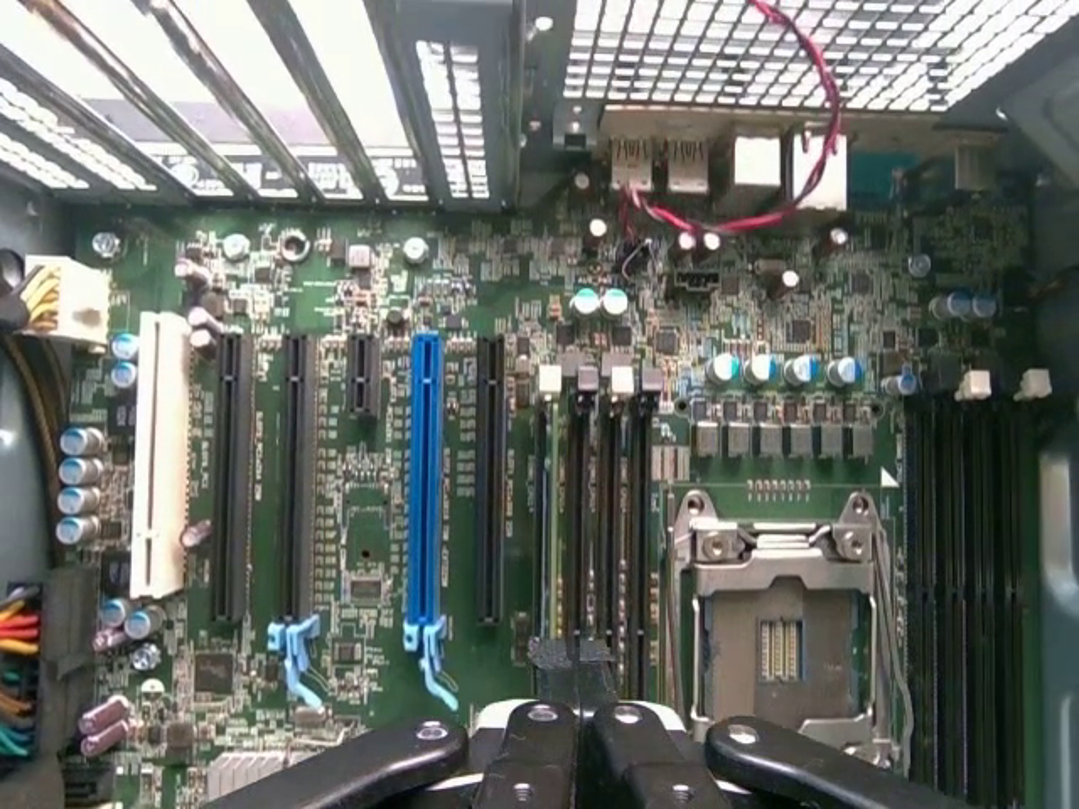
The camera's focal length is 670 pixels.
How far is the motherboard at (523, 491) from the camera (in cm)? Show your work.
Actual size: about 27.0 cm
Opposite edges: (70, 512), (906, 475)
Apparent size = sqrt((906 - 70)^2 + (512 - 475)^2) = 837 px
Distance from the camera = focal length * actual size / apparent size = 670 * 27.0 / 837 = 21.6 cm
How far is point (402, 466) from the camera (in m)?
0.22
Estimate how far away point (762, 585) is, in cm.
21.1
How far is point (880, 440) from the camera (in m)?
0.22
